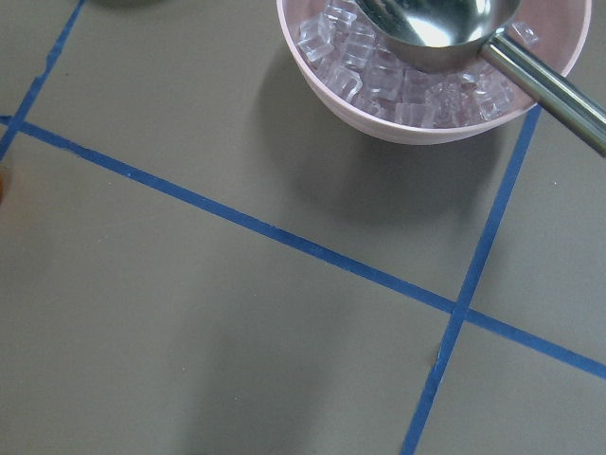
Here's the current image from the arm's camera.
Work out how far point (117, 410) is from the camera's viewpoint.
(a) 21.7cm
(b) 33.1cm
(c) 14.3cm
(b)
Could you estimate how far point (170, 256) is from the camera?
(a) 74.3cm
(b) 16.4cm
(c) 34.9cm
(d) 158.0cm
(c)
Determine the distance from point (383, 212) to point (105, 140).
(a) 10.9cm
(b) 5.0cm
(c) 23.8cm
(c)
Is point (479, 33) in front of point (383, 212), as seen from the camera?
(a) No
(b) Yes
(b)
